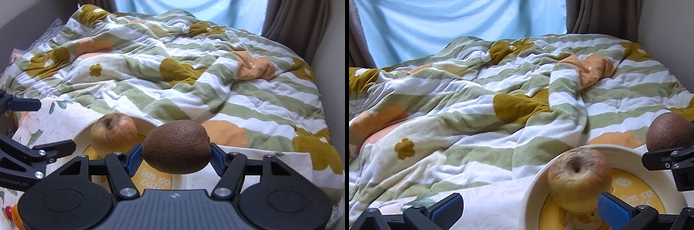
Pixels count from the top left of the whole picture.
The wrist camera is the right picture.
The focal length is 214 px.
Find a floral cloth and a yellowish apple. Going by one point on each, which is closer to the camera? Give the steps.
Floral cloth: pixel (490, 209), depth ≈ 25.9 cm
Yellowish apple: pixel (578, 179), depth ≈ 20.5 cm
Depths: 20.5 < 25.9
Closer to the camera: yellowish apple
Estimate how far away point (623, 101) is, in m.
0.677
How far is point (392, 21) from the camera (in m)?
0.966
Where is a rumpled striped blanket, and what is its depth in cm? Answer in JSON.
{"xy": [473, 106], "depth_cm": 62.3}
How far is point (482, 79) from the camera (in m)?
0.824
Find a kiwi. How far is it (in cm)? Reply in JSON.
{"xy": [671, 131], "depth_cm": 17.2}
